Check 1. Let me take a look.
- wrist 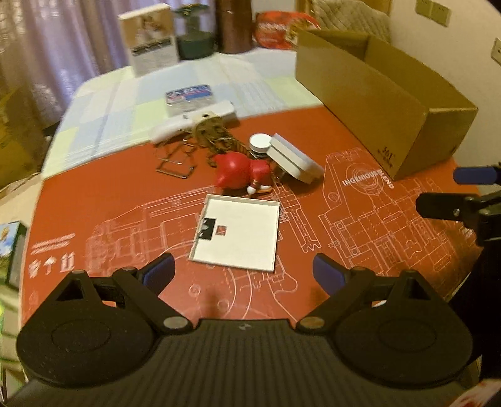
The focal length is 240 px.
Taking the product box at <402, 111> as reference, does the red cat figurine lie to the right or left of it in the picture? left
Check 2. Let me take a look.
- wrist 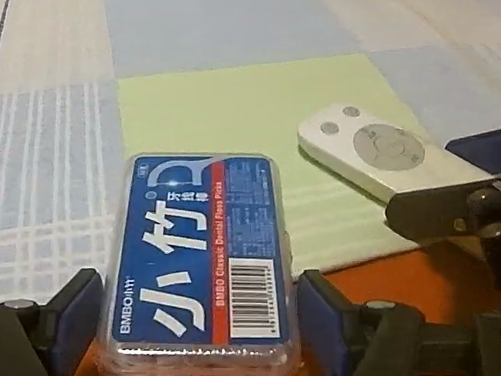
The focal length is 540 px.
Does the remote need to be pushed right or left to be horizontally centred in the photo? left
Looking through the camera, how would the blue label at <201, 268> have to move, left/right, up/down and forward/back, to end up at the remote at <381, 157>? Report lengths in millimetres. right by 73, up by 30, forward by 64
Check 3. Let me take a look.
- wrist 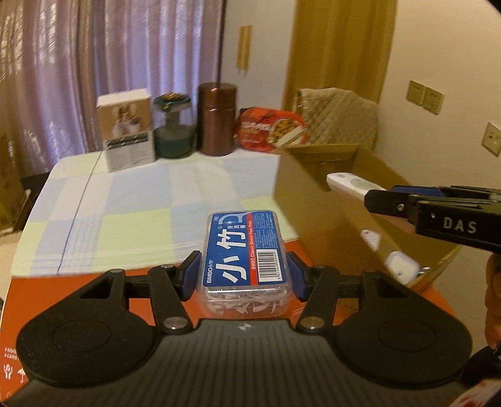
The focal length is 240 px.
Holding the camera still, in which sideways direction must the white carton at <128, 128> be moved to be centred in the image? right
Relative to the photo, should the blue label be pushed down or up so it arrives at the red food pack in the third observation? up
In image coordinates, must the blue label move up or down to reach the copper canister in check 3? up
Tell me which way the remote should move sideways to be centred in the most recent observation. left
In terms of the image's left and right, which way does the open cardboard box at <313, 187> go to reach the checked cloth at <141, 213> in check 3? left
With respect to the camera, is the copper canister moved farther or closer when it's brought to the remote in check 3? closer
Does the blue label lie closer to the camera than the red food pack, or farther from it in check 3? closer
